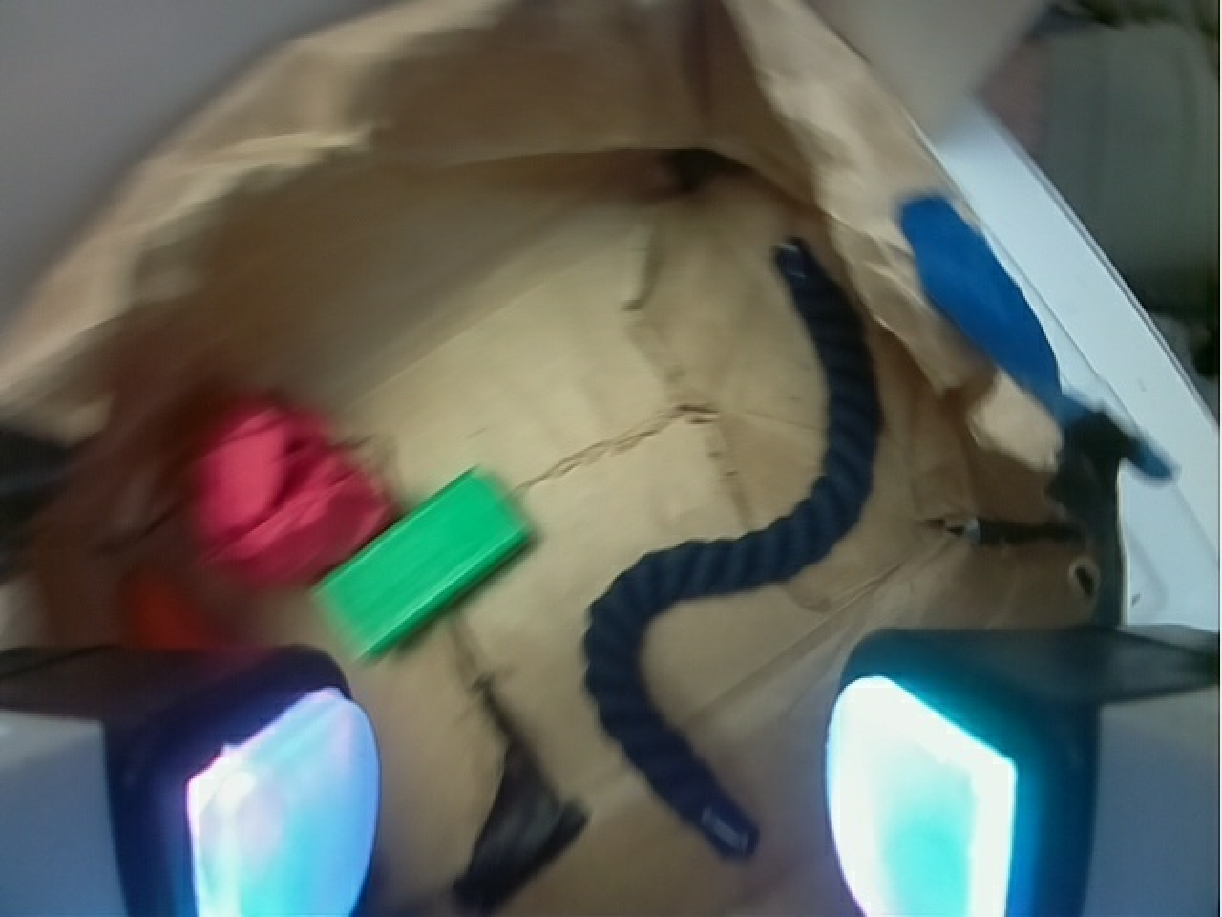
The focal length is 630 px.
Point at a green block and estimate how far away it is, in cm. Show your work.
Location: (422, 562)
Opposite edges: (394, 526), (453, 603)
Apparent span = sqrt((453 - 394)**2 + (603 - 526)**2) = 97 px
Real span ~ 3.1 cm
Depth = focal length * real span / apparent span = 630 * 3.1 / 97 = 20.1 cm
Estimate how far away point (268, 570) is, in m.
0.184
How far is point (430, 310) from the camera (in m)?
0.229
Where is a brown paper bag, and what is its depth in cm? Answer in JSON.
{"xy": [480, 115], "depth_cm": 16.9}
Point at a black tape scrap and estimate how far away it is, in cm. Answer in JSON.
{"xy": [518, 831], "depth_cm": 19.6}
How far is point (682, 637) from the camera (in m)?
0.210
